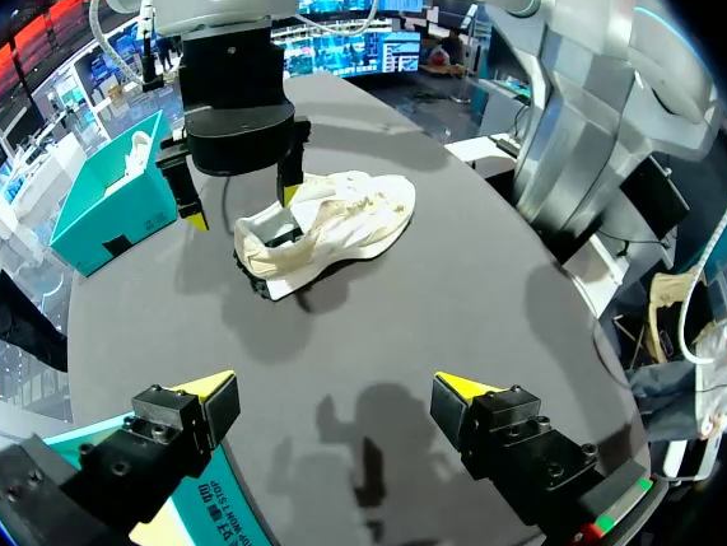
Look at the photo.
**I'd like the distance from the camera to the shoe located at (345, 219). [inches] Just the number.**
13.4

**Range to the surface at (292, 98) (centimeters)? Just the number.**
72.1

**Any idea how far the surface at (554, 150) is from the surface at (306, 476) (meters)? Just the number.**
0.848

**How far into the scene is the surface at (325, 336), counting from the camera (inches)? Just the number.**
13.5

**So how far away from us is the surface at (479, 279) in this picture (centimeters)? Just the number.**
38.8

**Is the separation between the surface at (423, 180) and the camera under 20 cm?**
no

